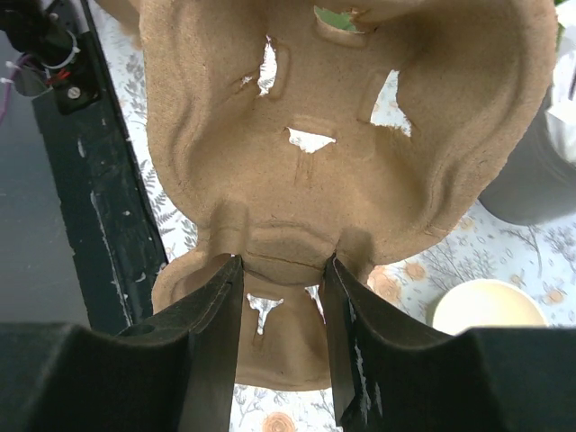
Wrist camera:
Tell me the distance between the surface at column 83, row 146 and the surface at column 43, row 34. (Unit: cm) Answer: 15.5 centimetres
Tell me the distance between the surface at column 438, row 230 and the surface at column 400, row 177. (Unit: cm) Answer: 2.3 centimetres
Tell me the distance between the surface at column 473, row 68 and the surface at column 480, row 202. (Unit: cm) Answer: 35.8 centimetres
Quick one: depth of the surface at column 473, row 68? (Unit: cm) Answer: 9.6 centimetres
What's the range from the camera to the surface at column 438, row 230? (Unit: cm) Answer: 12.1 centimetres
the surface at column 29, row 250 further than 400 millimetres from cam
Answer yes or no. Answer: yes
